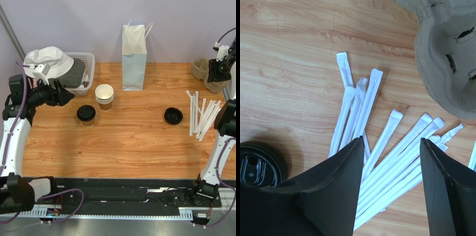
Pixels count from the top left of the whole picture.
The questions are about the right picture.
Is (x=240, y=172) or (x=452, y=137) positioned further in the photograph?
(x=240, y=172)

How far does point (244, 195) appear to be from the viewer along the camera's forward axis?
0.134 feet

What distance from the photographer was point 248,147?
0.988 ft

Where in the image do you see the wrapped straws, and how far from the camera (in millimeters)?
(352,105), 289 millimeters

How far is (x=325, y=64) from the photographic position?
285 mm

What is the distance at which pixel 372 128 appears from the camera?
29.6 cm

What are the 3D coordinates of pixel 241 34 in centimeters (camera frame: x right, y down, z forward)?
(-14.5, -10.6, 29.6)

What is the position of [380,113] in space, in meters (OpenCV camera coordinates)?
(0.031, -0.007, 0.288)

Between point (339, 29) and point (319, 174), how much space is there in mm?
224

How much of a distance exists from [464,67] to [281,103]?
0.24m

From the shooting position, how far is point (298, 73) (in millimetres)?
296

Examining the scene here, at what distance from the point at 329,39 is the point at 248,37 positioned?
0.10 m

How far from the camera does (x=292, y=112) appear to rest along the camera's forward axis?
314 mm

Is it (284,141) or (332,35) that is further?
(284,141)

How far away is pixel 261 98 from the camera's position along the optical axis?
317mm

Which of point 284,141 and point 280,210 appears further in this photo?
point 284,141

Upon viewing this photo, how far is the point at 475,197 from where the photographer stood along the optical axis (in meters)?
0.04

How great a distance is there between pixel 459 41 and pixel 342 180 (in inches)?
7.16
